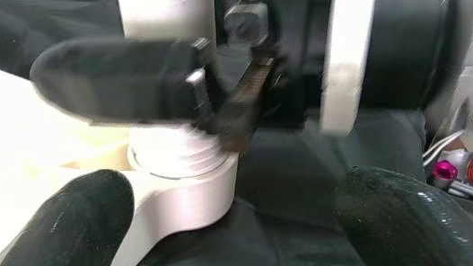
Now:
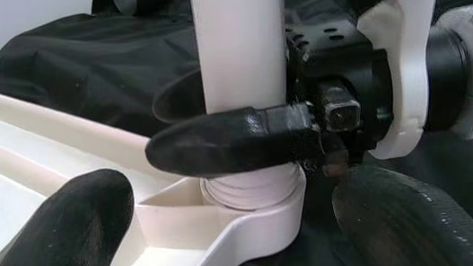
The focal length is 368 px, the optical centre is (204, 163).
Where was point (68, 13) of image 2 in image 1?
out of view
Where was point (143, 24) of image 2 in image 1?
out of view
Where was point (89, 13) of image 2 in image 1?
out of view
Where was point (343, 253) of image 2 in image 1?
[267, 227]
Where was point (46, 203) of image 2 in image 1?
on the gripper
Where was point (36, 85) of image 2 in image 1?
out of view
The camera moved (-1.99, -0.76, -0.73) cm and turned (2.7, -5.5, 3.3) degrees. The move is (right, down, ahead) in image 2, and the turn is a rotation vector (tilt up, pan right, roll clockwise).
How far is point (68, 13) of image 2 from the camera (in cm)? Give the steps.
In image 1: out of view, so can't triangulate
Estimated depth ~ 60.7 cm
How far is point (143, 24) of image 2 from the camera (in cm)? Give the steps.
In image 1: out of view, so can't triangulate
Estimated depth ~ 53.4 cm
